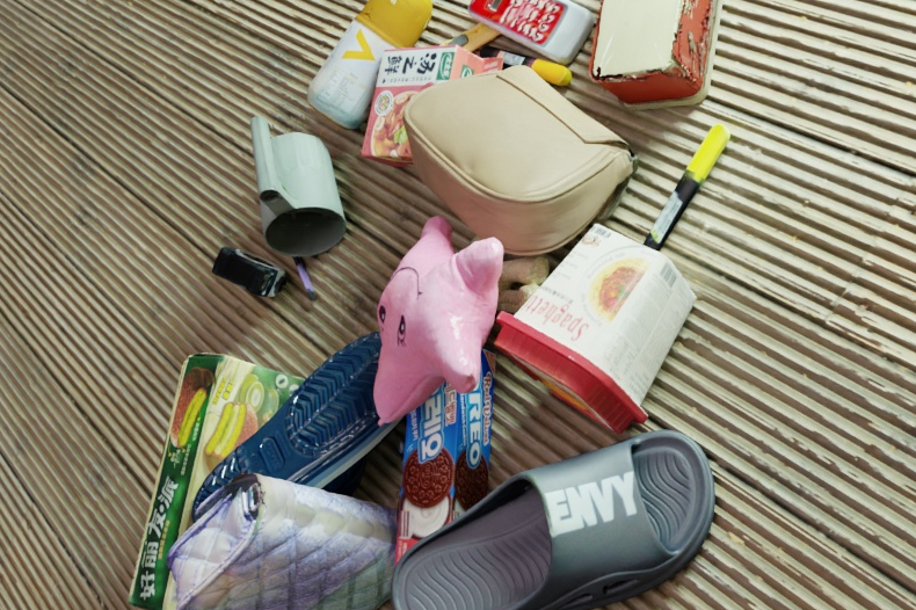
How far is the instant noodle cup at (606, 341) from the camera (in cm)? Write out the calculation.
Edges: (497, 324), (646, 413)
Real size: about 13.4 cm
Size in the image = sqrt((646 - 497)^2 + (413 - 324)^2) = 174 px
Focal length: about 1060 px
Depth = focal length * real size / size in the image = 1060 * 13.4 / 174 = 81.6 cm
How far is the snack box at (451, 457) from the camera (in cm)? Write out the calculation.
Edges: (487, 351), (396, 561)
Real size: about 19.4 cm
Size in the image = sqrt((487 - 396)^2 + (561 - 351)^2) = 229 px
Depth = focal length * real size / size in the image = 1060 * 19.4 / 229 = 89.8 cm
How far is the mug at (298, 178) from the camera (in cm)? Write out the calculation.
Edges: (264, 117), (287, 256)
Real size: about 14.3 cm
Size in the image = sqrt((287 - 264)^2 + (256 - 117)^2) = 141 px
Depth = focal length * real size / size in the image = 1060 * 14.3 / 141 = 107.5 cm
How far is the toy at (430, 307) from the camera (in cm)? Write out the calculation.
Edges: (440, 216), (387, 423)
Real size: about 17.1 cm
Size in the image = sqrt((440 - 387)^2 + (423 - 216)^2) = 214 px
Depth = focal length * real size / size in the image = 1060 * 17.1 / 214 = 84.7 cm
